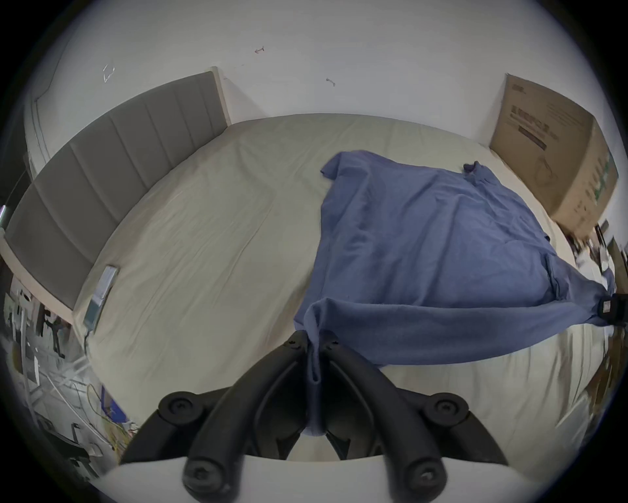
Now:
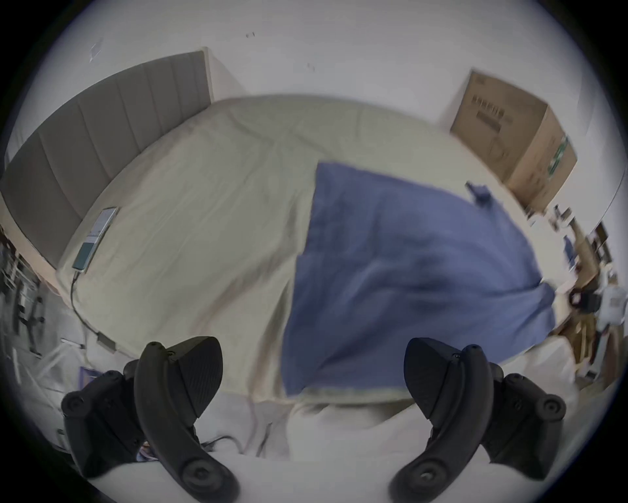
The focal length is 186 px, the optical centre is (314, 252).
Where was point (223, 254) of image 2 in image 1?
[197, 376]
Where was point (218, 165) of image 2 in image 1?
[205, 233]
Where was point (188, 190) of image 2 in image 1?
[172, 269]
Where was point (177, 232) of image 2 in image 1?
[158, 329]
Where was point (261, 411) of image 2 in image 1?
out of view
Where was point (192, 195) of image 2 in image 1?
[174, 279]
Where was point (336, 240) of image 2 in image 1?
hidden
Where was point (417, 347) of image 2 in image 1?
on the gripper
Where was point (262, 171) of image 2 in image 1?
[250, 249]
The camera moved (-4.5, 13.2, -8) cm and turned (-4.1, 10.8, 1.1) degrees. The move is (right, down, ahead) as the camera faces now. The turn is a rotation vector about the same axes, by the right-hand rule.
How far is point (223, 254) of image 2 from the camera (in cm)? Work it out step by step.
In image 1: (197, 376)
Lens distortion: too large to triangulate
Estimated depth: about 21.6 cm
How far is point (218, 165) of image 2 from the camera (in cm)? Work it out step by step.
In image 1: (205, 233)
Lens distortion: too large to triangulate
Estimated depth: about 32.8 cm
